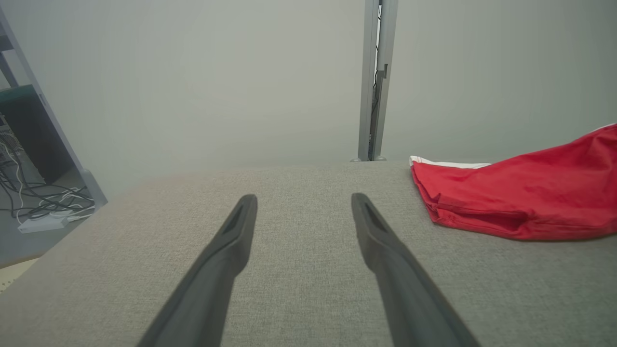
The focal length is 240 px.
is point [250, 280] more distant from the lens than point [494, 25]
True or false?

false

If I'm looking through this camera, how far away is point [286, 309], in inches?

7.5

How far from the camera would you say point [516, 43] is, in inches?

21.2

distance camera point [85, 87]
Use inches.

24.7

